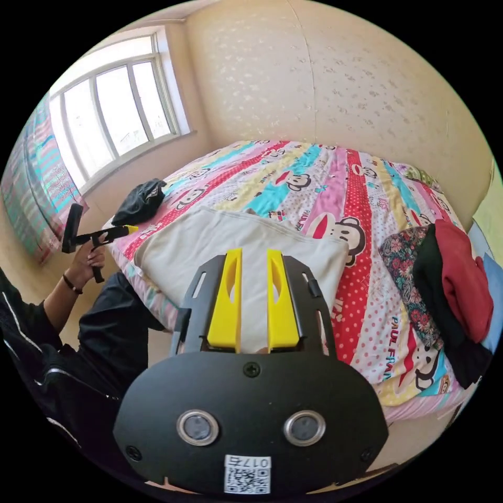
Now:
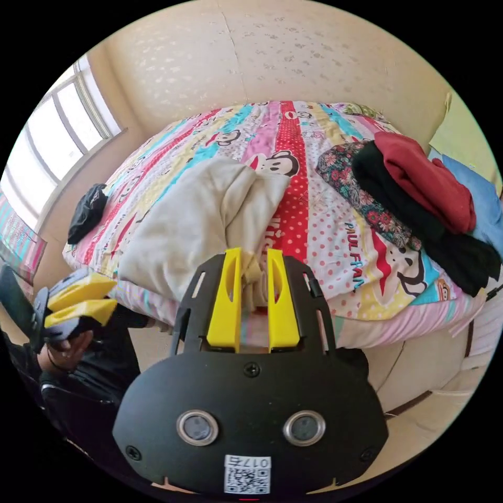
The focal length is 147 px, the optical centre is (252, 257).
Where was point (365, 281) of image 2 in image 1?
[391, 375]
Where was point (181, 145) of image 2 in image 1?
[249, 173]
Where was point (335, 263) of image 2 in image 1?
[375, 356]
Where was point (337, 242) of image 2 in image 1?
[382, 337]
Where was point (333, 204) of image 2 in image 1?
[388, 295]
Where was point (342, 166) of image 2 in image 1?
[405, 257]
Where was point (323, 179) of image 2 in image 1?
[384, 262]
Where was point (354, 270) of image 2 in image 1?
[387, 365]
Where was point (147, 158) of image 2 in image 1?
[212, 172]
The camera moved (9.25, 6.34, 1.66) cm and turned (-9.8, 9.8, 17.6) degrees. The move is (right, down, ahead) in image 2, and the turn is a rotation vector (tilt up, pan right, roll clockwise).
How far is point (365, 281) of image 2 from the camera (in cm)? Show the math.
Same point in image 1: (391, 375)
Lens distortion: too large to triangulate
Depth: about 18.6 cm
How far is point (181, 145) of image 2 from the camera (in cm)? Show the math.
Same point in image 1: (249, 173)
Lens distortion: too large to triangulate
Depth: about 57.9 cm
